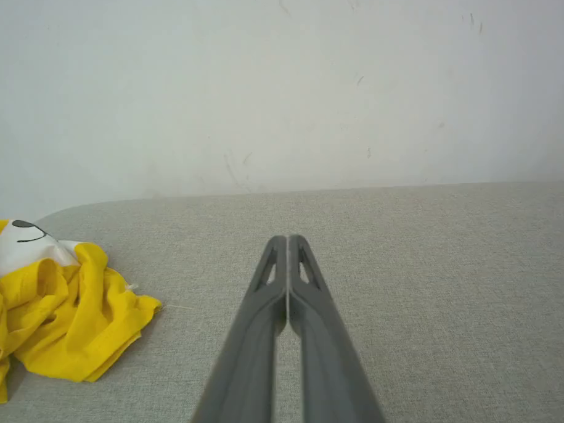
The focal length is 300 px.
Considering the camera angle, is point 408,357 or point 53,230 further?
point 53,230

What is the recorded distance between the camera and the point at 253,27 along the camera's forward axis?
45.3cm

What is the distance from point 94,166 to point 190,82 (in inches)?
10.33

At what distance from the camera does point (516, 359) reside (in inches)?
8.28

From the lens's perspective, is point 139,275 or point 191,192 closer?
point 139,275

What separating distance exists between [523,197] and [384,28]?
31.6 centimetres

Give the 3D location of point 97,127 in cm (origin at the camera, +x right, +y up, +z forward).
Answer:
(-32.9, 14.9, 55.4)

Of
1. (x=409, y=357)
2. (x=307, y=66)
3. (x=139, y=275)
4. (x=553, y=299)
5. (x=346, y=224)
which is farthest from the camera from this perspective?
(x=307, y=66)

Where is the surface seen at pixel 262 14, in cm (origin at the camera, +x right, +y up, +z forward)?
(-2.9, 29.2, 44.2)

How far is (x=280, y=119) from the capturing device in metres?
0.540

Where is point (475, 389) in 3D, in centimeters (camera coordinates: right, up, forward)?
(12.9, -11.9, 19.9)

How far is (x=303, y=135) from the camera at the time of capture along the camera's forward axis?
1.826 feet

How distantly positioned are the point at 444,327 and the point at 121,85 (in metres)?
0.563

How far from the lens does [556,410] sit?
183mm

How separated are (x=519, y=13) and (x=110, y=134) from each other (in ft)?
2.318

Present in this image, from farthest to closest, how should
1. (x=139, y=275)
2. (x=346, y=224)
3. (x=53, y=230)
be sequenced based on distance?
(x=53, y=230), (x=346, y=224), (x=139, y=275)

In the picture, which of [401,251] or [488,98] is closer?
[401,251]

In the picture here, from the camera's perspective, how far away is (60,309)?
26.0 cm

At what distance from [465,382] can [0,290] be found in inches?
14.48

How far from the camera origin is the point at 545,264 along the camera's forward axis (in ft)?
0.923

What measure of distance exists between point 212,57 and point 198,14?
6.1 cm

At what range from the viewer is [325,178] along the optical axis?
23.95 inches

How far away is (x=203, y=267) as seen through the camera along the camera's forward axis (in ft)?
1.037
